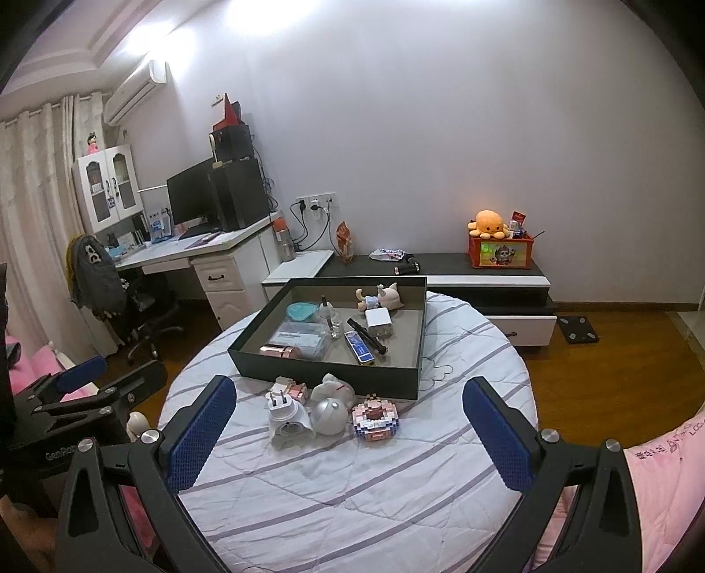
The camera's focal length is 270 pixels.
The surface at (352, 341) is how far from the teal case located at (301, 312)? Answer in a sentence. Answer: The distance separating the teal case located at (301, 312) and the surface at (352, 341) is roughly 4.7 in.
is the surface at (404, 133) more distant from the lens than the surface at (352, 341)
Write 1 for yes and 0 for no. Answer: 1
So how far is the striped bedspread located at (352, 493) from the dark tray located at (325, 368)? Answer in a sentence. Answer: The striped bedspread located at (352, 493) and the dark tray located at (325, 368) are 6.2 in apart.
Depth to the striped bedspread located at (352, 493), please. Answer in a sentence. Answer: The distance between the lens and the striped bedspread located at (352, 493) is 8.8 in.
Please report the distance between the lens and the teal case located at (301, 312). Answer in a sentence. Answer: Looking through the camera, the teal case located at (301, 312) is about 19.0 in away.
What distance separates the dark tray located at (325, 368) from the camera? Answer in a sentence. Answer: From the lens, the dark tray located at (325, 368) is about 13.2 in away.
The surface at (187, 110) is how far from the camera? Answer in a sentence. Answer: The surface at (187, 110) sits 52.5 in from the camera.
